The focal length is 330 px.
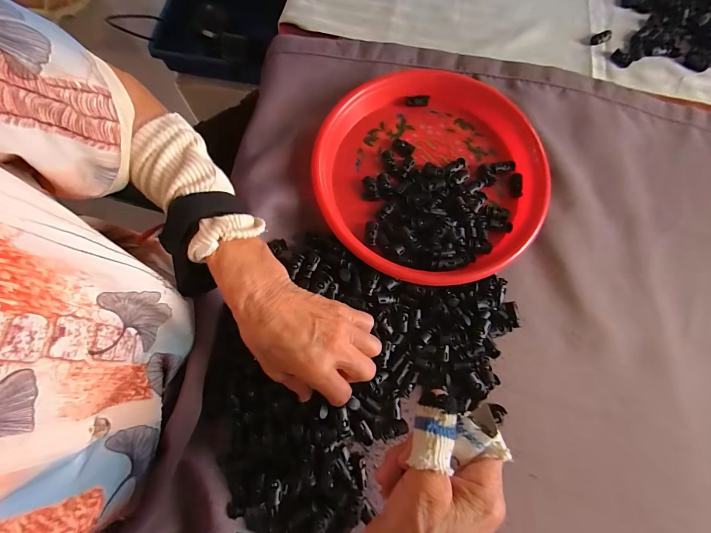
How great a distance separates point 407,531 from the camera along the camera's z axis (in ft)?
0.552

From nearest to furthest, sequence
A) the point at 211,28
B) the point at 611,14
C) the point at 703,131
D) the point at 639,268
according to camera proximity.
the point at 639,268 → the point at 703,131 → the point at 611,14 → the point at 211,28

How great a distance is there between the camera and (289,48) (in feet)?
1.390

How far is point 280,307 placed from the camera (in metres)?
0.247

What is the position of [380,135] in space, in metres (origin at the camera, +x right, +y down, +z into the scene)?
(0.031, -0.159, 0.398)

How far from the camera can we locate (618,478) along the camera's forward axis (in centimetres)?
30.6

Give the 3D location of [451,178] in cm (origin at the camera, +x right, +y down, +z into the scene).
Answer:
(10.9, -10.0, 37.4)

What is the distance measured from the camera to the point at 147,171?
26.3 cm

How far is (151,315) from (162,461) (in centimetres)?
12.3

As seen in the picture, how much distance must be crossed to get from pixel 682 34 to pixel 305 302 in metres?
0.622

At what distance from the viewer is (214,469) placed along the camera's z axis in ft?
0.959

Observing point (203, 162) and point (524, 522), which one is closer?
point (203, 162)

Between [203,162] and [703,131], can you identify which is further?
[703,131]

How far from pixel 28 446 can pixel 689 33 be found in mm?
792

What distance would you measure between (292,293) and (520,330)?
243 millimetres

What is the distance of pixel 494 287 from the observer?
0.346 m

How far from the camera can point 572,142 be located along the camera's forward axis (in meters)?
0.397

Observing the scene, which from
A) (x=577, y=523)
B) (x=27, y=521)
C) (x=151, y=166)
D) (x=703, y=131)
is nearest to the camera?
(x=27, y=521)

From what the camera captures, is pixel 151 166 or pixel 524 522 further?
pixel 524 522

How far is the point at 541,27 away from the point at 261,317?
20.83 inches

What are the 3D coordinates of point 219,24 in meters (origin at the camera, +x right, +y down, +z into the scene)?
(-0.316, -0.564, 0.764)

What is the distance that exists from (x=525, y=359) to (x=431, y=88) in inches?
12.97

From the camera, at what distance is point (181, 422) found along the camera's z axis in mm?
285
